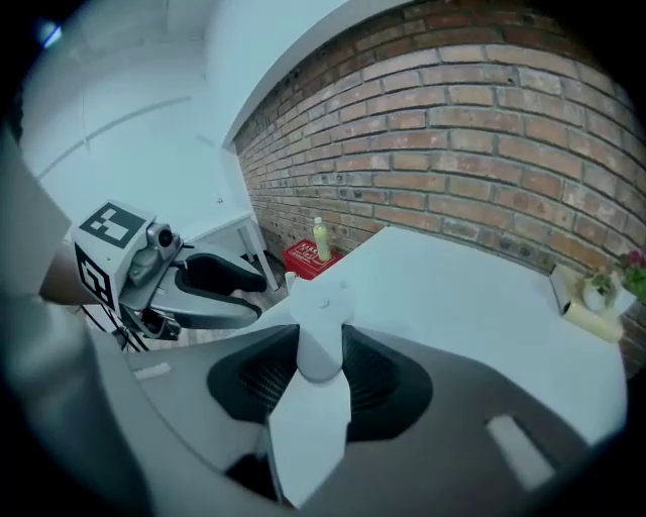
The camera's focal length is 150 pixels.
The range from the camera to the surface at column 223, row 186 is 138.9 cm.
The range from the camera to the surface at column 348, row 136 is 46.0 cm.
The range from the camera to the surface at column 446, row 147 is 27.7 cm.
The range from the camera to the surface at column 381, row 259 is 36.6 cm.
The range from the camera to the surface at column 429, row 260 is 32.9 cm.
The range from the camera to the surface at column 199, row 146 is 109.9 cm.
